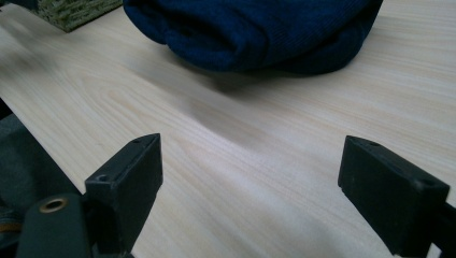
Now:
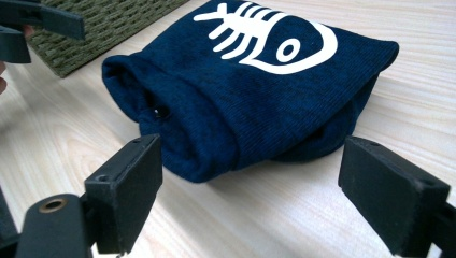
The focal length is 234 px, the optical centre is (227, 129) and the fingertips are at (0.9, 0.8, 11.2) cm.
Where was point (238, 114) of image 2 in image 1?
[265, 15]
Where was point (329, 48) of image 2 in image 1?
out of view
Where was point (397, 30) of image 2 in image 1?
out of view
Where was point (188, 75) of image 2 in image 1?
out of view
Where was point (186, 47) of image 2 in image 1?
out of view
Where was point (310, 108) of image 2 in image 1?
[327, 13]
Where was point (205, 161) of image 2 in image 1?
[242, 43]
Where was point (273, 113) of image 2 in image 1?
[294, 19]
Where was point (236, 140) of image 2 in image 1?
[265, 32]
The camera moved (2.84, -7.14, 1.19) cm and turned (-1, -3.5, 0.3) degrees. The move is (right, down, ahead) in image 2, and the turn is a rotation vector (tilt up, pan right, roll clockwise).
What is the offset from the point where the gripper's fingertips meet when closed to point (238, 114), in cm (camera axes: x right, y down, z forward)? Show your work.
Match in image 1: (265, 15)
Lens distortion: small
Without the rotation = (265, 15) rotated by (1, 3.5, -0.3) degrees = (280, 8)
Parallax in y = 8 − 114 = -106 px
Pixels from centre = 8 − 129 = -121 px
Depth = (focal length × move down − pixels from centre × move ahead) / parallax = (234 × (-7.14) − (-121) × 1.19) / (-106) = (-1670.76 − (-143.99)) / (-106) = -1526.77 / (-106) = 14.4 cm
Right of the camera = (x − centre x) × depth / focal length = (238 − 227) × 14.4 / 234 = 0.7 cm
Down from the camera = (y − centre y) × depth / focal length = (114 − 129) × 14.4 / 234 = -0.9 cm
Offset = (right, down, depth) − fingertips = (0.7, -0.9, 14.4) − (0.9, 0.8, 11.2) = (-0.2, -1.7, 3.2) cm
Between the fingers? no
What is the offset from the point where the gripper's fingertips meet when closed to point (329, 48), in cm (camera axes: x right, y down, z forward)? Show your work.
Match in image 1: out of view, so can't triangulate
Depth ≈ 16.5 cm
Right of the camera = (x − centre x) × depth / focal length = (329 − 227) × 16.5 / 234 = 7.2 cm
Down from the camera = (y − centre y) × depth / focal length = (48 − 129) × 16.5 / 234 = -5.7 cm
Offset = (right, down, depth) − fingertips = (7.2, -5.7, 16.5) − (0.9, 0.8, 11.2) = (6.3, -6.5, 5.3) cm
Between the fingers? no
